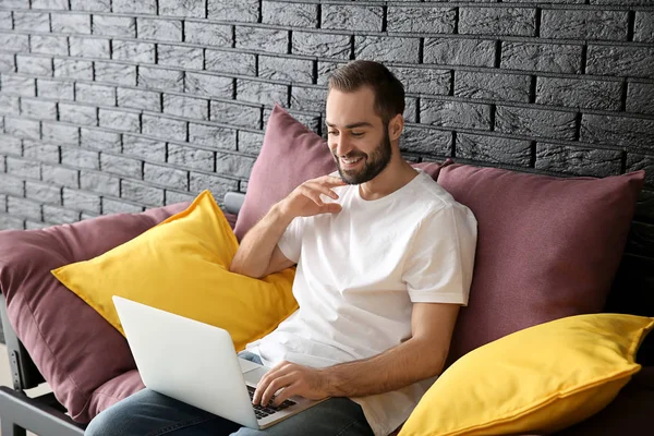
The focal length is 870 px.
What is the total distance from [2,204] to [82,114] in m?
0.69

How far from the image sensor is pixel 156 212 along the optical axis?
2557mm

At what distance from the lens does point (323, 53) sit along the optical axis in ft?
8.52

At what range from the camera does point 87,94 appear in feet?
10.9

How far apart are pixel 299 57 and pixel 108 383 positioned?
1.15m

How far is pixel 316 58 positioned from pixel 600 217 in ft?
3.75

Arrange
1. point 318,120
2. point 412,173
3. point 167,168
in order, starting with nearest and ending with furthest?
1. point 412,173
2. point 318,120
3. point 167,168

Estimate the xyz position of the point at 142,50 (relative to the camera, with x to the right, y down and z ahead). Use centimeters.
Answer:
(-66, -60, 310)

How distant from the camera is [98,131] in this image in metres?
3.31

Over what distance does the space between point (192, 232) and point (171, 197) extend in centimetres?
88

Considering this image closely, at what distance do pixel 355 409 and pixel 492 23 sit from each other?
1.05 m

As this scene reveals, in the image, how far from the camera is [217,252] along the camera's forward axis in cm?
226

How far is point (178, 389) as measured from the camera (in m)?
1.76

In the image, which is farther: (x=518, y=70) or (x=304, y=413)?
(x=518, y=70)

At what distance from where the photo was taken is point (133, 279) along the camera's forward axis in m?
2.14

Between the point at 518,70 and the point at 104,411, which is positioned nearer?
the point at 104,411

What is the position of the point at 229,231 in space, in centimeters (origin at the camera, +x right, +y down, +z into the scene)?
(-26, 4, 234)

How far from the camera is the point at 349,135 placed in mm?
1970

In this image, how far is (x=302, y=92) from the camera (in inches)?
105

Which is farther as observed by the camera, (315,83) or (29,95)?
(29,95)

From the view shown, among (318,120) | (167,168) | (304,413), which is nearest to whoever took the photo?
(304,413)

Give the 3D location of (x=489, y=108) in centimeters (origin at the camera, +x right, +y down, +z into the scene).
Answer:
(42, -28, 223)

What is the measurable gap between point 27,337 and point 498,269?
3.78ft
